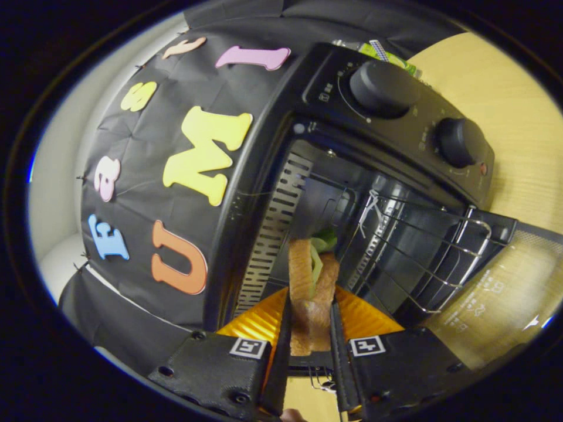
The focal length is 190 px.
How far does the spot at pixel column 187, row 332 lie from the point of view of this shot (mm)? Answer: I'd estimate 628mm.
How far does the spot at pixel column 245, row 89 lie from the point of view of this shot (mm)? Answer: I'd estimate 526mm.
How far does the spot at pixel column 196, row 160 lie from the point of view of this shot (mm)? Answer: I'd estimate 607mm.
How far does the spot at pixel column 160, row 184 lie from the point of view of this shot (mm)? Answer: I'd estimate 646mm.
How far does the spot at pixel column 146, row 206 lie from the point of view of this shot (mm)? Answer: I'd estimate 665mm.
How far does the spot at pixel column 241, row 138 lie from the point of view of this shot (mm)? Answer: I'd estimate 561mm.
